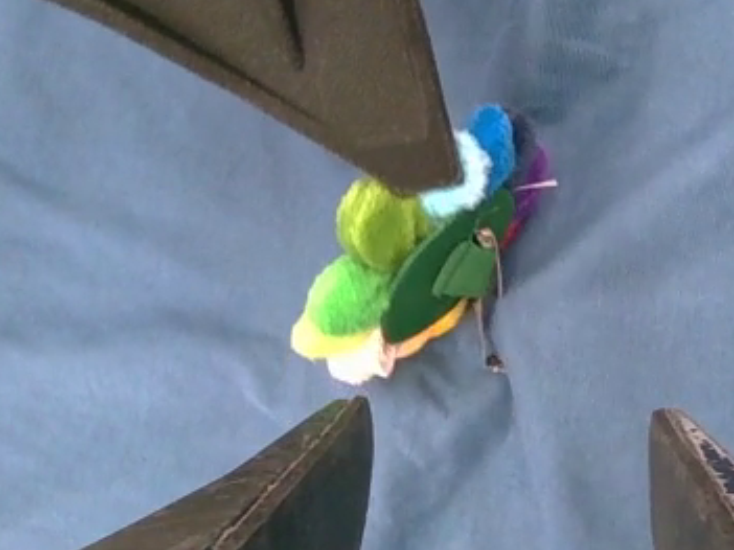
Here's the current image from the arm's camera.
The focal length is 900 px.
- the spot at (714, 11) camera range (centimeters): 21.5
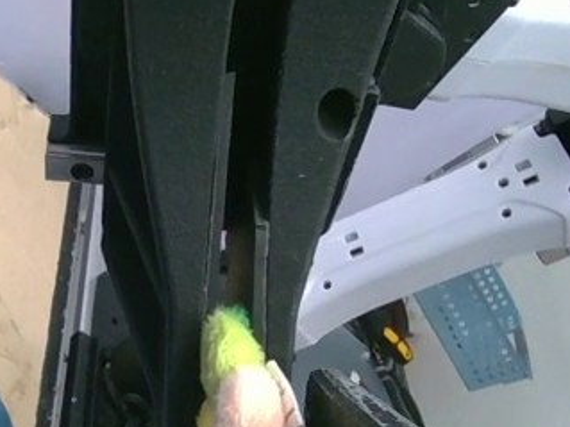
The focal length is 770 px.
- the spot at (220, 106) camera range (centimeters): 14.5
